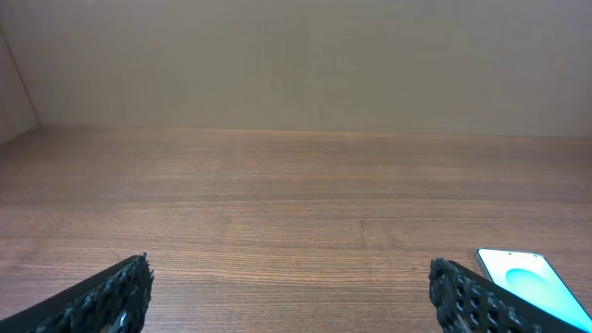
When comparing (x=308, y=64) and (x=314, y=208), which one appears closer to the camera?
(x=314, y=208)

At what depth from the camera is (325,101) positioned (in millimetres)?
599

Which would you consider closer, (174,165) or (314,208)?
(314,208)

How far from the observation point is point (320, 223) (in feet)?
1.242

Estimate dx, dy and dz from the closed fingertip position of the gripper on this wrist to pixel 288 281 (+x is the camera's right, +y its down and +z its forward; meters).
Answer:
(-0.008, 0.081, 0.206)

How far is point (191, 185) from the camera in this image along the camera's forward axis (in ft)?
1.475

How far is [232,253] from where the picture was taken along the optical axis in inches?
13.07

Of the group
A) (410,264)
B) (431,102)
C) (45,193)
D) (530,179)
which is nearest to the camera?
(410,264)

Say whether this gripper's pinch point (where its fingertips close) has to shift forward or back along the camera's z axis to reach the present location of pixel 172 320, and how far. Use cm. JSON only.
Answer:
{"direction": "forward", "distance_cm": 16.6}

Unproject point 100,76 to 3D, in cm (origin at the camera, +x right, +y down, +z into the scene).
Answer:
(-38.5, -17.8, 58.2)

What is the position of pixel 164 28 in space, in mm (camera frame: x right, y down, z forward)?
(-239, -251, 536)

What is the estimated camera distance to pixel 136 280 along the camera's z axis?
0.086 m

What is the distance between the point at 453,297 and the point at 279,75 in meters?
0.539

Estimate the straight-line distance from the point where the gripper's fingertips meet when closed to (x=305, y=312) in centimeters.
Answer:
20.2

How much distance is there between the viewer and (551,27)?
527 mm

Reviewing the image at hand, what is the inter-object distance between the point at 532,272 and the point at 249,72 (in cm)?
51.6

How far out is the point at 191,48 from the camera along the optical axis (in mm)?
553

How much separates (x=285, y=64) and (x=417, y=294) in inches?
17.42

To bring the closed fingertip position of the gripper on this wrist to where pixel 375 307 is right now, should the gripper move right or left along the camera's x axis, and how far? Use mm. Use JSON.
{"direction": "right", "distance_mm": 74}

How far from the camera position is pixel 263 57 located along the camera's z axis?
0.559 metres

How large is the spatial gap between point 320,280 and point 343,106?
39.1 centimetres

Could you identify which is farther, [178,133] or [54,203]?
[178,133]

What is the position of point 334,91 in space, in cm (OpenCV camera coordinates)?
(7.4, -15.0, 58.9)

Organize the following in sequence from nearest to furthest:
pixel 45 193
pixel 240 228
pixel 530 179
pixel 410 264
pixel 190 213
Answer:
pixel 410 264 < pixel 240 228 < pixel 190 213 < pixel 45 193 < pixel 530 179

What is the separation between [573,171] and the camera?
0.506m

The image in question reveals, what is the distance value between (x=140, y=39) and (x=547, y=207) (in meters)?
0.714

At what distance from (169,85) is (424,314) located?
56.8 centimetres
